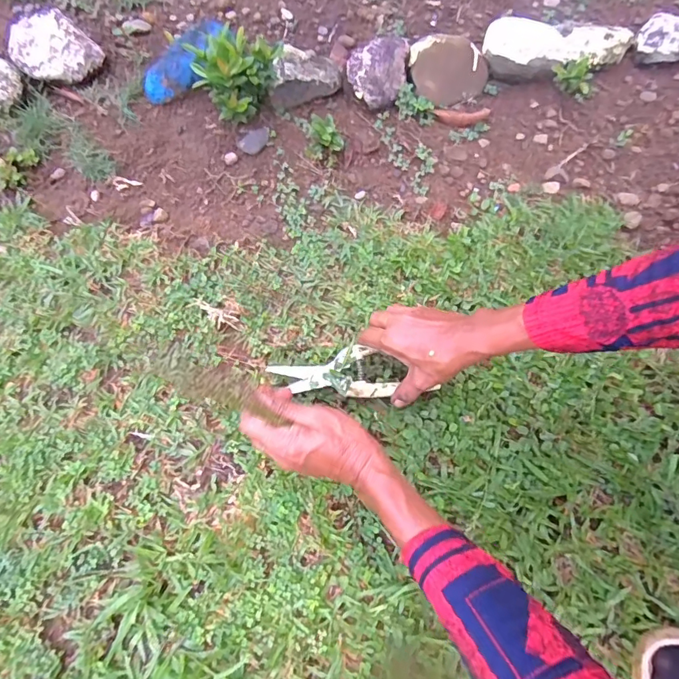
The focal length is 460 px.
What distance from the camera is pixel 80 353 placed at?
1.757ft

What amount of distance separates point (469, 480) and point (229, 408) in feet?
0.881

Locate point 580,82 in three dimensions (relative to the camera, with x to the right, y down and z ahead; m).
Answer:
(0.355, -0.380, 0.674)

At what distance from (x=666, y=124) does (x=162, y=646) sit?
0.958 m

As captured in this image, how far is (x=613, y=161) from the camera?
2.219ft

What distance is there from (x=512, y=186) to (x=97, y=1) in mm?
819

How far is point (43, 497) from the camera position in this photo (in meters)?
0.473

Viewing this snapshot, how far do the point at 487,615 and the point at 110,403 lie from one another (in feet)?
1.409

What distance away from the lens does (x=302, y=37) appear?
0.818 m

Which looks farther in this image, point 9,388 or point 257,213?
point 257,213

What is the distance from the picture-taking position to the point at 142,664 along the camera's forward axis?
16.45 inches

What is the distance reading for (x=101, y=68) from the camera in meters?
0.752

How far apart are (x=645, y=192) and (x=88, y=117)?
0.840 meters

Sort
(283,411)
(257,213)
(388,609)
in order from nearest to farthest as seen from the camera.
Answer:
(283,411), (388,609), (257,213)

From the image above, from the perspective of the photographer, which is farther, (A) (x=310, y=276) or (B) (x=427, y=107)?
(B) (x=427, y=107)

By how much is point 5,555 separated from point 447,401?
478 mm

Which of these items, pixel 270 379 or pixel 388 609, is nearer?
pixel 388 609

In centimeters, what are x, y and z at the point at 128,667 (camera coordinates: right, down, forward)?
(-19.3, 30.0, 41.8)

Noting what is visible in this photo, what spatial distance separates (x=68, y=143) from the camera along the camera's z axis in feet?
2.192

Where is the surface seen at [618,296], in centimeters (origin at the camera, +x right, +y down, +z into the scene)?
(19.7, -3.0, 32.3)

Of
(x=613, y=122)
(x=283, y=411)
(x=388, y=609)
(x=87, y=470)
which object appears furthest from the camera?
(x=613, y=122)

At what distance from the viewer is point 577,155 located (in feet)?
2.224

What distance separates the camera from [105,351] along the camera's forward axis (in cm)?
53.6
